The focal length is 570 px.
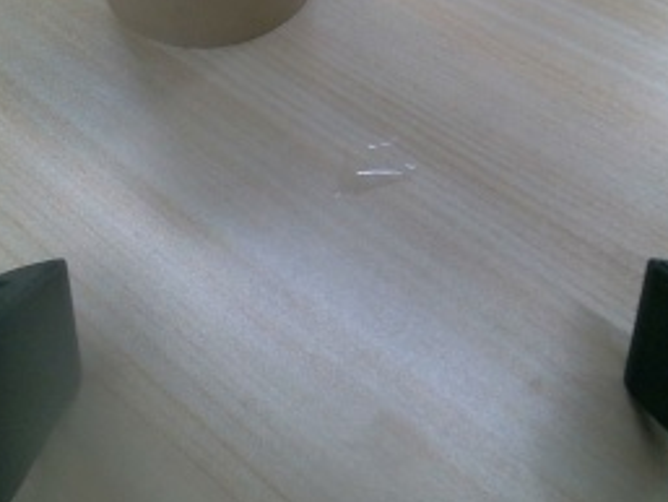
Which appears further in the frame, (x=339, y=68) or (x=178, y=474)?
(x=339, y=68)

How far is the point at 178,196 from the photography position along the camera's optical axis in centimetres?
11.3

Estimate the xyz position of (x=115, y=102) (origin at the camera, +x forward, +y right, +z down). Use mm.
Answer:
(122, -49, -33)

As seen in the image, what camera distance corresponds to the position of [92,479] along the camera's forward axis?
89 millimetres

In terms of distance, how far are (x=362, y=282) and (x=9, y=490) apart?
6.5cm

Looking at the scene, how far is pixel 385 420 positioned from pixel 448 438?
11 mm

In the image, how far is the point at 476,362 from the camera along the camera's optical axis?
101 millimetres

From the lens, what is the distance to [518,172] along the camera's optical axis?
0.119 metres

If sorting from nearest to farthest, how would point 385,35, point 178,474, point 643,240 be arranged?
point 178,474, point 643,240, point 385,35

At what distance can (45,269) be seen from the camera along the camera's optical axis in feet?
0.241

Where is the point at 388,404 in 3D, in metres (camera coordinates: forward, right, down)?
(0.097, 0.009, 0.026)

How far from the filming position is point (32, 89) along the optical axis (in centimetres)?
12.3

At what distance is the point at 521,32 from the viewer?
0.137 meters

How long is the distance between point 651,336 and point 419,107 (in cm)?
6.6

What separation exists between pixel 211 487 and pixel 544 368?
0.198 feet

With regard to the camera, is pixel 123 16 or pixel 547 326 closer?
pixel 547 326

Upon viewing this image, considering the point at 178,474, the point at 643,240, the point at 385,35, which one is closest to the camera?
the point at 178,474

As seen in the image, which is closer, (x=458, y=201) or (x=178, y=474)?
(x=178, y=474)

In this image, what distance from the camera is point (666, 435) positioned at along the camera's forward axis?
0.320 ft

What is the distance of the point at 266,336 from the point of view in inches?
3.99

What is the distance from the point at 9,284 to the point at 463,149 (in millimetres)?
90

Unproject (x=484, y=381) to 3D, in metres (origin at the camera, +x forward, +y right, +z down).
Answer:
(0.100, 0.026, 0.023)

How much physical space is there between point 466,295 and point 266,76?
6.6cm
